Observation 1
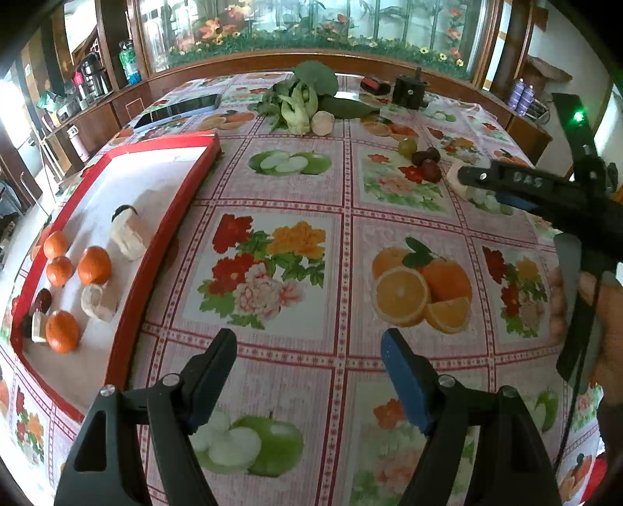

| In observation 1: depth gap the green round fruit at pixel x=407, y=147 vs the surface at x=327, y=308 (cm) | 8 |
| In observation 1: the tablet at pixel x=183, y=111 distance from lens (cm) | 31 |
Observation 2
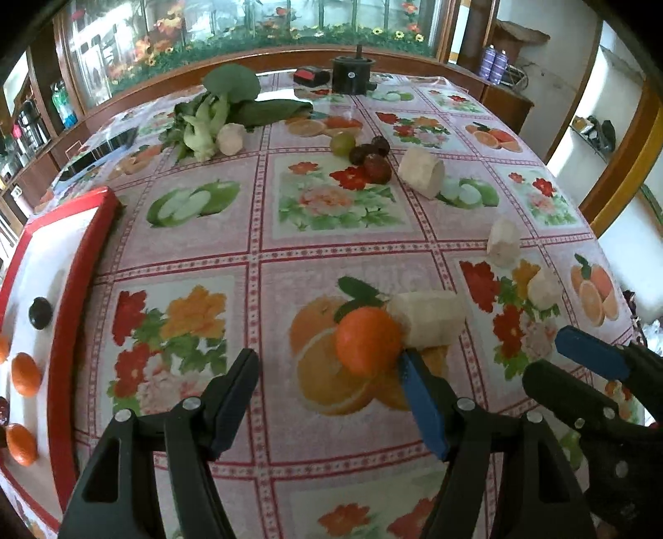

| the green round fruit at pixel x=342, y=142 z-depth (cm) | 20 |
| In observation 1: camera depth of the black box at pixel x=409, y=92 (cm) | 32 |
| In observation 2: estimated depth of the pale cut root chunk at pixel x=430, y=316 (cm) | 11 |
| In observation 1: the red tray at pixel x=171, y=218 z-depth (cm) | 16 |
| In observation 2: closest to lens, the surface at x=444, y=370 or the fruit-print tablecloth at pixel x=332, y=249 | surface at x=444, y=370 |
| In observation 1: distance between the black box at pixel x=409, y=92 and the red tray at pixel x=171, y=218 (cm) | 43 |
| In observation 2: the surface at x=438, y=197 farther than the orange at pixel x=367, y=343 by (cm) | 9 |
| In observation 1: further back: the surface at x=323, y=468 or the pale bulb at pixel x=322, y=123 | pale bulb at pixel x=322, y=123 |
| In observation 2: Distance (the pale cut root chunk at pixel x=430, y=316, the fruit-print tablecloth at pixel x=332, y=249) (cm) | 8 |
